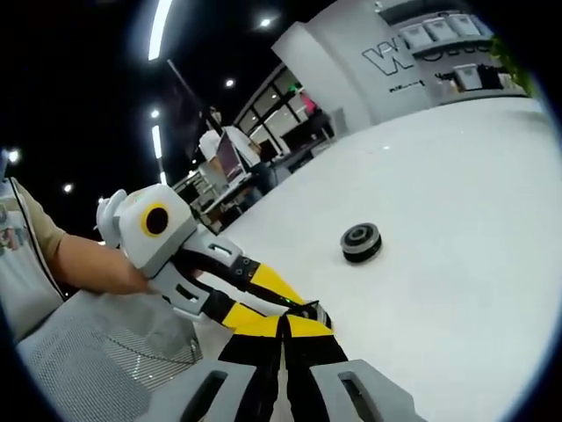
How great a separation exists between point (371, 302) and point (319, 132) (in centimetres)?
243.1

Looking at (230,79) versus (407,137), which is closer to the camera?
(407,137)

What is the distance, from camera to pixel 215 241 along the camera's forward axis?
0.167 meters

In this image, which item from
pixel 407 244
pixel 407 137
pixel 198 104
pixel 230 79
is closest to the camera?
pixel 407 244

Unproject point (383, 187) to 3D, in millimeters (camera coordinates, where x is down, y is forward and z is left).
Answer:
(-57, 260, -159)

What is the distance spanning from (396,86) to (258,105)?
9.113 feet

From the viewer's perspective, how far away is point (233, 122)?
3684mm

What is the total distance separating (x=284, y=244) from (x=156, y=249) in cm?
19.9

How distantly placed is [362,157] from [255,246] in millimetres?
367

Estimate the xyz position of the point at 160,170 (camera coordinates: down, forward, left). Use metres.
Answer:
(-1.194, 3.381, 2.754)

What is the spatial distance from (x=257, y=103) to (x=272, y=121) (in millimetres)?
538

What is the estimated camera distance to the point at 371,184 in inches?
11.63

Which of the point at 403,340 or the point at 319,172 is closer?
the point at 403,340

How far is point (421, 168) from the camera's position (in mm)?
231

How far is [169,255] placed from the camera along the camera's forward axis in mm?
146

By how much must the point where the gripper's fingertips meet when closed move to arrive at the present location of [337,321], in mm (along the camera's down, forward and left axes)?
(15, 1, -39)

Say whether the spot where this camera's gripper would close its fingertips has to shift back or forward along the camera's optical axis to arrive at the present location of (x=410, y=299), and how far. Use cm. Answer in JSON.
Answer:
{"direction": "back", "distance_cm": 2.3}

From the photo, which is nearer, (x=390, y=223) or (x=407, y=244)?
(x=407, y=244)

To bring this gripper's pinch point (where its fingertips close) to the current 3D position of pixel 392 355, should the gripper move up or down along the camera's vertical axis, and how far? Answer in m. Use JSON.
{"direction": "down", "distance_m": 0.019}

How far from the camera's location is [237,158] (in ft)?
2.385

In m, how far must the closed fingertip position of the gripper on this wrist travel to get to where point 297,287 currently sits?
0.066

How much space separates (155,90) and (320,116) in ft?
7.098

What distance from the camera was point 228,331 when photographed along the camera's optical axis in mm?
183

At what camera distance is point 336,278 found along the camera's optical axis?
0.555 ft

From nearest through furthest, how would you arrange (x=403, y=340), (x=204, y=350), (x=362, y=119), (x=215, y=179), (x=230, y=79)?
(x=403, y=340)
(x=204, y=350)
(x=362, y=119)
(x=230, y=79)
(x=215, y=179)

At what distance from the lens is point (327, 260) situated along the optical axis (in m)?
0.201

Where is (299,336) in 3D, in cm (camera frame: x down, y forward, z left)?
(5.4, 7.8, -0.8)
